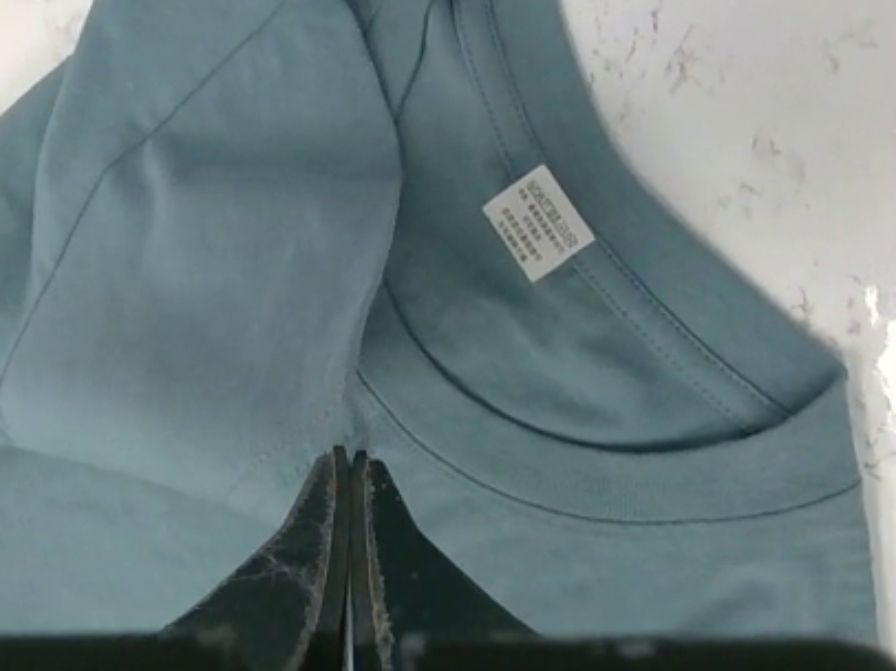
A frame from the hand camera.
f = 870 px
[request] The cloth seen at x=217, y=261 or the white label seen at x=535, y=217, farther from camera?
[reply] The cloth.
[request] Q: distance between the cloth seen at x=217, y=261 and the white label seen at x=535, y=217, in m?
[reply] 0.101 meters.
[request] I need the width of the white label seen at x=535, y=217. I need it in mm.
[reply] 20 millimeters.
